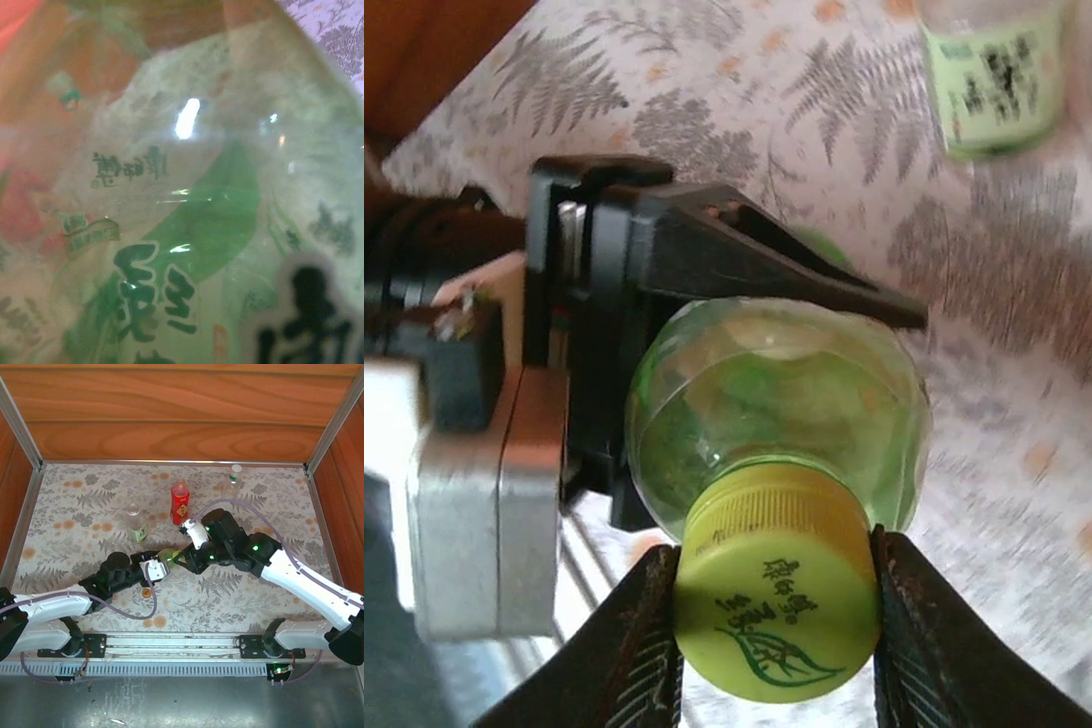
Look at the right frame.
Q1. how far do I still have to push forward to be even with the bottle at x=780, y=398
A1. 25mm

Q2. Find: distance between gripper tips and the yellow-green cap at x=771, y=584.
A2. 18mm

